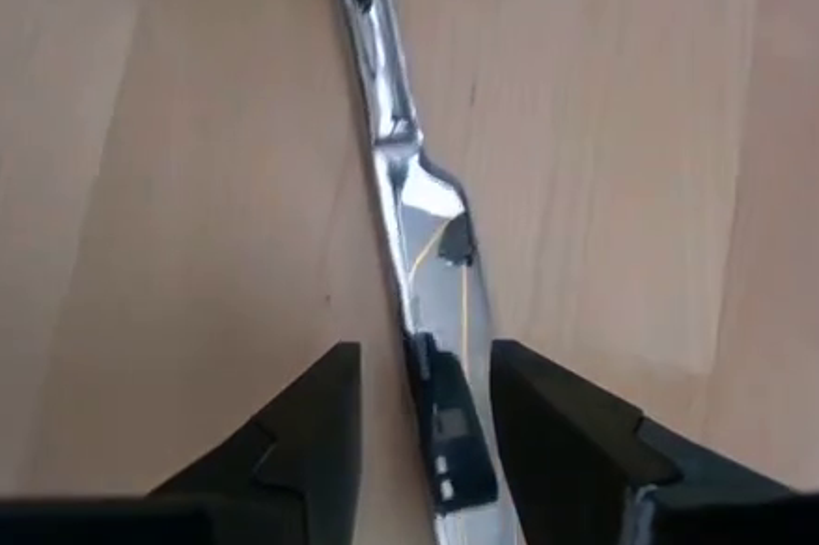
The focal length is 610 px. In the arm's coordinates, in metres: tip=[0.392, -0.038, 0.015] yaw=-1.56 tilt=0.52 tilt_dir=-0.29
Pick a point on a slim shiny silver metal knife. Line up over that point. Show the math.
Slim shiny silver metal knife: pixel (418, 191)
Where the gripper would land: (407, 369)
Error right in the image ≈ 0.002 m
Error up in the image ≈ 0.037 m
Image right, in the arm's axes = (cos(yaw), sin(yaw)) = (cos(-1.56), sin(-1.56)) = (0.011, -1.000)
Image up, in the arm's axes = (-sin(yaw), cos(yaw)) = (1.000, 0.011)
Move = error right × image right + error up × image up = 0.002 × (0.011, -1.000) + 0.037 × (1.000, 0.011) = (0.037, -0.002) m
Target = tip + move = (0.392, -0.038) + (0.037, -0.002) = (0.429, -0.040) m
Length of the move = √(0.037² + (-0.002)²) = 0.037 m
Lined up already (within 0.02 m)? 0.037 ≥ 0.02, so no
